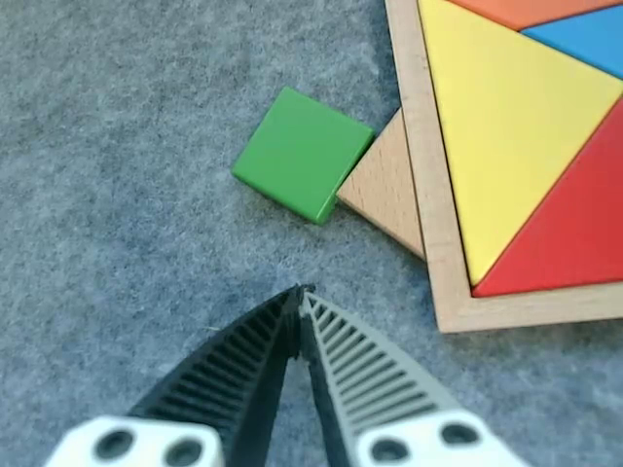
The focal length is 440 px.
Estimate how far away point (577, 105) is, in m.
0.124
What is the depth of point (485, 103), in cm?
13.2
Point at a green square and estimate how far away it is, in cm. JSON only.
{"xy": [304, 154], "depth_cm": 14.5}
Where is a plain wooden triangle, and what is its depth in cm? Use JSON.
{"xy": [386, 185], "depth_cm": 13.8}
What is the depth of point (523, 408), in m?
0.126
